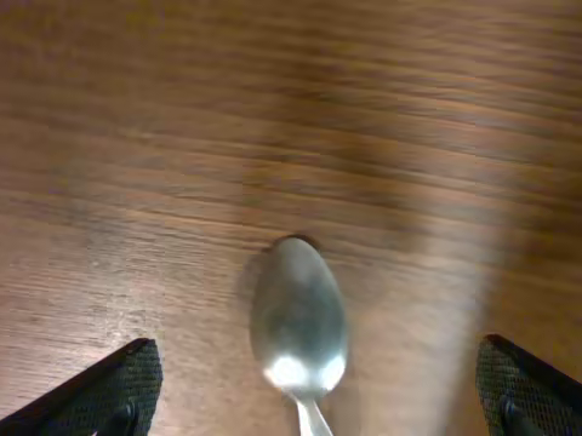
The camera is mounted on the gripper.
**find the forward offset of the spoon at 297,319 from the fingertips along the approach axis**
1.5 cm

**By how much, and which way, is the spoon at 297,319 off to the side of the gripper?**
Left: 0.6 cm

